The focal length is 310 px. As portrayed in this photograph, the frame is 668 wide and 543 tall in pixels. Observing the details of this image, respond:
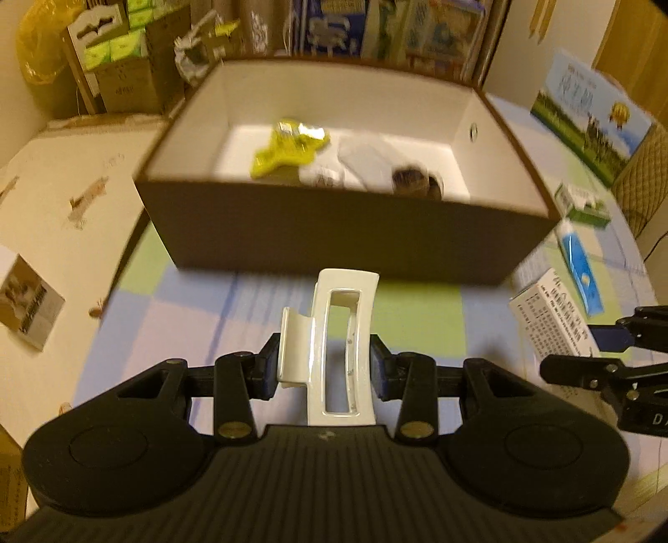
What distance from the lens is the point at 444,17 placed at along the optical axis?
12.83 inches

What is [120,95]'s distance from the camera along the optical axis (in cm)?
85.0

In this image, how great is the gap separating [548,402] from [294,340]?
0.106m

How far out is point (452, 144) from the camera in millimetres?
425

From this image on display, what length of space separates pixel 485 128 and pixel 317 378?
1.175ft

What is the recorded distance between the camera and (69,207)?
66.4 cm

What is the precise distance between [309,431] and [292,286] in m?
0.228

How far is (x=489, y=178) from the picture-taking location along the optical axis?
0.328 metres

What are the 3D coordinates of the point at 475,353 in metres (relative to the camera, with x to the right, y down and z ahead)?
(0.141, 0.085, 0.263)

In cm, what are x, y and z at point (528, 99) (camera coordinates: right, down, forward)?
(73.6, -60.1, 84.3)

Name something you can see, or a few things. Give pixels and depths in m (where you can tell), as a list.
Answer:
- brown box (334, 225): 0.225 m
- booklet (29, 304)
- yellow packet (292, 146): 0.365 m

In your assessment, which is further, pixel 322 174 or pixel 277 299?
pixel 322 174

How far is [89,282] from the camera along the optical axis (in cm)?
54.9

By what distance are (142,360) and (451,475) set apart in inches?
10.43

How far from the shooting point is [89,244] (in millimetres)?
603

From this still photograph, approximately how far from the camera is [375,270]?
28.1 cm

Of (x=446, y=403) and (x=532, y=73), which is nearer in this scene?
(x=446, y=403)
